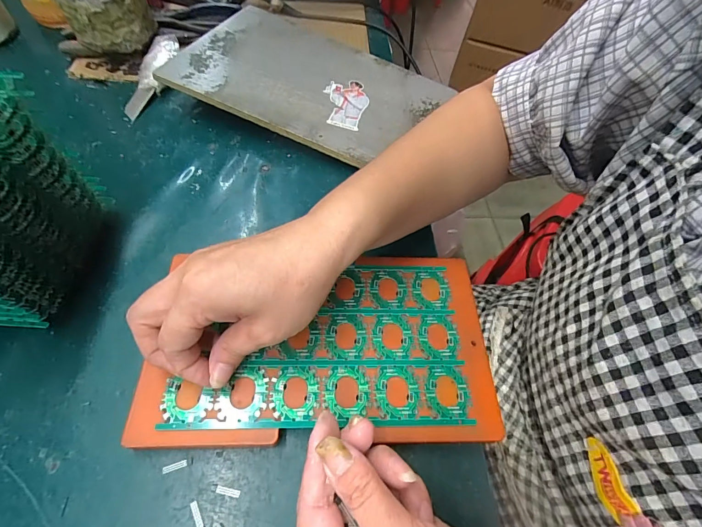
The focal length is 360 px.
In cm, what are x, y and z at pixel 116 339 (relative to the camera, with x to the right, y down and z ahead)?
(-17.2, 5.6, 26.5)

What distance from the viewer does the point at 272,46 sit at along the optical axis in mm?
441

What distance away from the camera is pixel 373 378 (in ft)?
0.812

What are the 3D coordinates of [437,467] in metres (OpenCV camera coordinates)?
(0.057, 0.133, 0.234)

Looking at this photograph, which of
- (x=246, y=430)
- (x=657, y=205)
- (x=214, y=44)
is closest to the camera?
(x=657, y=205)

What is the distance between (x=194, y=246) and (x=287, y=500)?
0.208 metres

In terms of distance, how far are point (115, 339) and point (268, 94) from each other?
281mm

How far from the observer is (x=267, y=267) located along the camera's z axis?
0.195 meters

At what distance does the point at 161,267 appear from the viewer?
297mm

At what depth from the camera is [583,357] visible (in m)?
0.191

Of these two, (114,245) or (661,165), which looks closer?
(661,165)

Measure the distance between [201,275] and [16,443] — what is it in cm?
17.4

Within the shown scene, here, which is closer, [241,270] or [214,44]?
[241,270]

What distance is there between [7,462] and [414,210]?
305 millimetres

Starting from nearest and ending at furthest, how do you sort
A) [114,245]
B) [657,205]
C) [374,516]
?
[374,516]
[657,205]
[114,245]

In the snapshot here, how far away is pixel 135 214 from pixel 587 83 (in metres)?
0.367

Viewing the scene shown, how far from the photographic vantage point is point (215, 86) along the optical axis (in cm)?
37.7

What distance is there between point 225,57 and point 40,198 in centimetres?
25.2

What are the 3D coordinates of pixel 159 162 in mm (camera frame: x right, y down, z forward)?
(-193, -102, 363)

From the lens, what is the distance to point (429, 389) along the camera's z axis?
0.246 meters

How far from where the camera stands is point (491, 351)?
331 mm

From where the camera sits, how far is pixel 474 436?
0.233 meters

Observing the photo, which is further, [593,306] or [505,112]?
[505,112]
